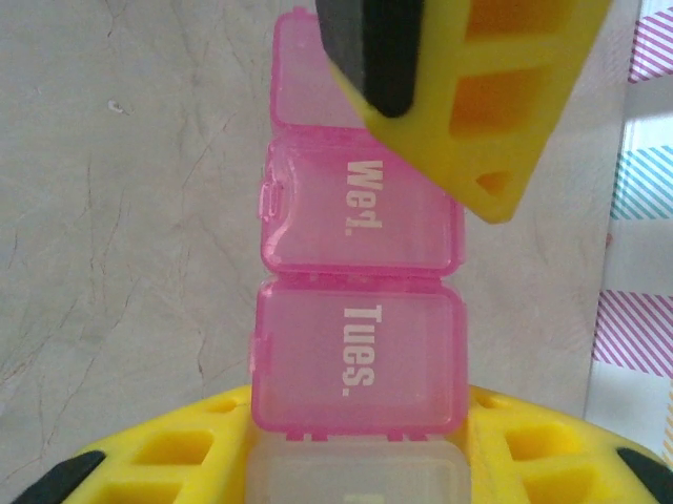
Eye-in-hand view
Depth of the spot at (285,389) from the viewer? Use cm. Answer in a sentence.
The depth is 7.1cm.
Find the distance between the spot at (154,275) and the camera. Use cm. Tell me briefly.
Approximately 24.0cm.
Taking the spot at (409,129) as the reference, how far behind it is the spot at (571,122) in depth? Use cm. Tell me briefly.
40.1cm, approximately.
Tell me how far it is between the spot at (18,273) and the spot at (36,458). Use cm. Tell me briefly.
Somewhere around 9.7cm.
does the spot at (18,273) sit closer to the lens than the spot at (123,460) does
No
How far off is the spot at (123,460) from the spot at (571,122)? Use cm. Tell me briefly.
Around 52.3cm, point to point.
